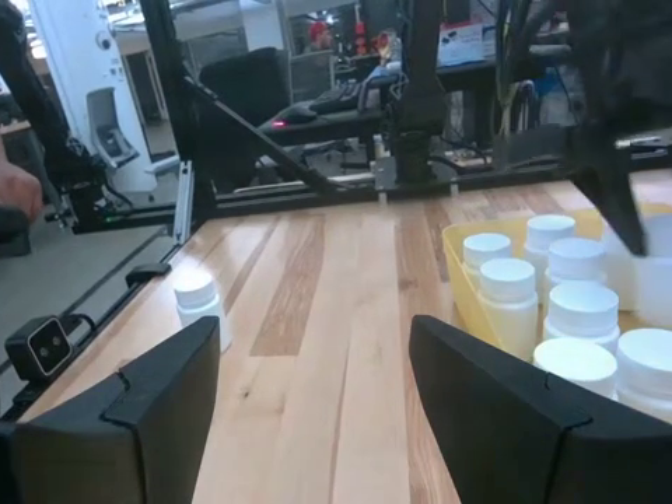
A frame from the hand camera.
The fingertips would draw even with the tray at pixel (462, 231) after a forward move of 286 mm.
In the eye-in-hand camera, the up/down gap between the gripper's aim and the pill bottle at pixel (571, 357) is 73 mm down.
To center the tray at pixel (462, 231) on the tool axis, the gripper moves 155 mm right and 66 mm down.
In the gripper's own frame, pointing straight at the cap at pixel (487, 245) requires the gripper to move down.
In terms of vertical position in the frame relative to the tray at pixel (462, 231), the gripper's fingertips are further down.
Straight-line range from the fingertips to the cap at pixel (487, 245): 296 mm.
